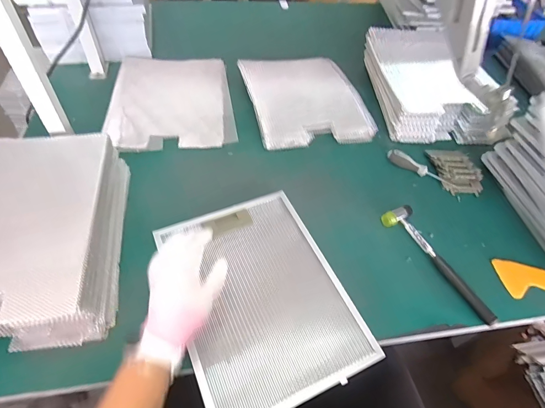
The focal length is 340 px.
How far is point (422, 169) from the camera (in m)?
0.73
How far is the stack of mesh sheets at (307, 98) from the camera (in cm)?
85.7
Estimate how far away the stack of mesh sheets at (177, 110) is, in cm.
81.1
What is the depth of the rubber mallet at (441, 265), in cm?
61.2
